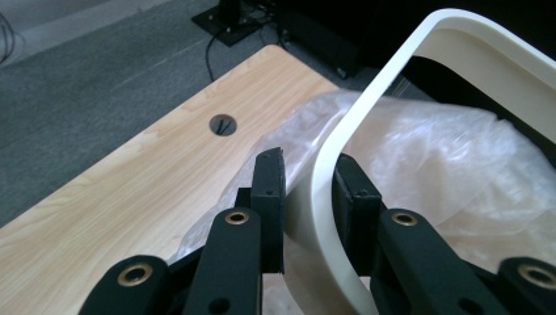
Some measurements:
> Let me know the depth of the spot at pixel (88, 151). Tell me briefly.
Looking through the camera, the spot at pixel (88, 151) is about 45 inches away.
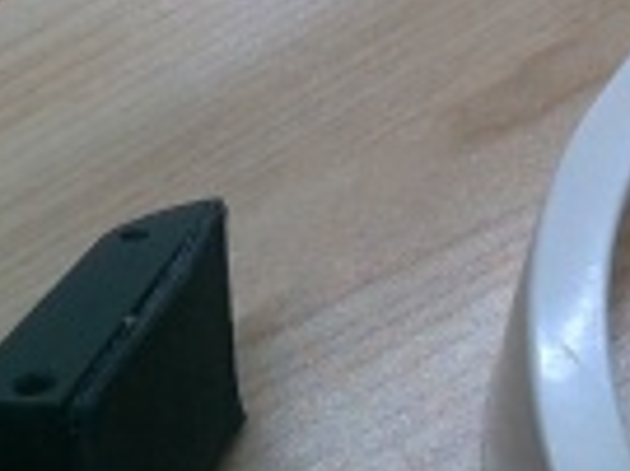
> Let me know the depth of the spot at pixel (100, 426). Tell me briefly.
Looking through the camera, the spot at pixel (100, 426) is about 3 inches away.
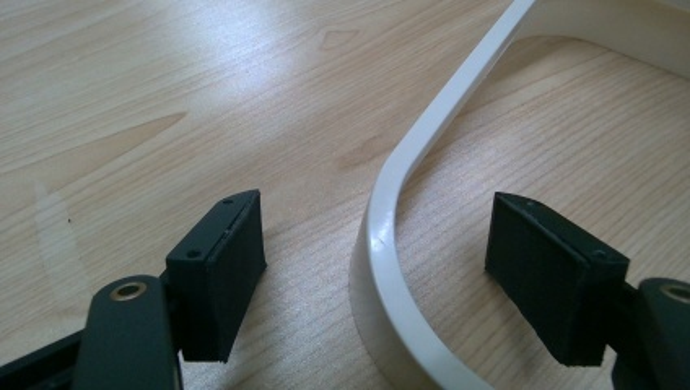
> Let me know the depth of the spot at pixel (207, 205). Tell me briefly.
Looking through the camera, the spot at pixel (207, 205) is about 5 inches away.
